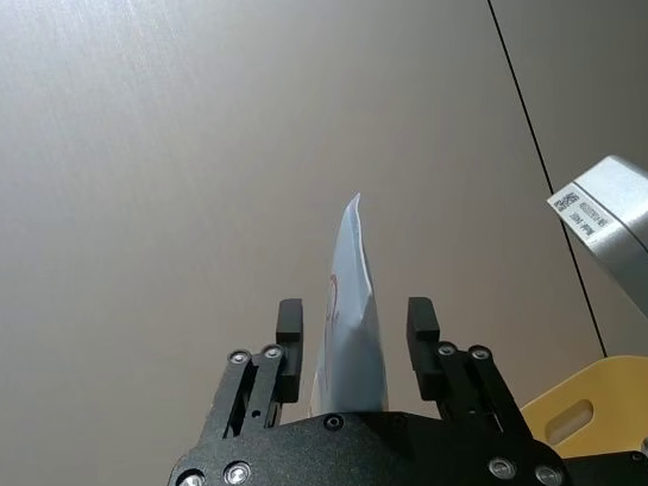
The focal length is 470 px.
Along the camera's viewing axis, pixel (x=427, y=144) is 0.506 meters out.
For pixel (x=12, y=6) versus pixel (x=367, y=442), closer to the camera is pixel (x=367, y=442).
In the depth comparison of pixel (x=130, y=163) and pixel (x=559, y=165), the closer one is pixel (x=130, y=163).
The depth of pixel (x=195, y=279) is 0.425 meters.
